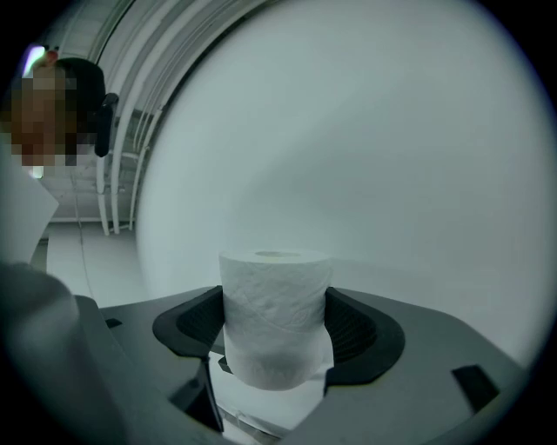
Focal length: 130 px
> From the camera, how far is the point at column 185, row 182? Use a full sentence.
The depth of the point at column 185, row 182 is 0.370 m.
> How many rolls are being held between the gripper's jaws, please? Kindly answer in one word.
One
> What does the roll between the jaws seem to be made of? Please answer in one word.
Paper
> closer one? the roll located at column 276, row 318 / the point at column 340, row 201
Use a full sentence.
Looking at the roll located at column 276, row 318 and the point at column 340, row 201, the camera sits closer to the roll located at column 276, row 318.
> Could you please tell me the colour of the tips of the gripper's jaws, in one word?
Black
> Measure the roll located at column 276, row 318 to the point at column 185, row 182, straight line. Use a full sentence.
The roll located at column 276, row 318 and the point at column 185, row 182 sit about 0.469 m from each other.
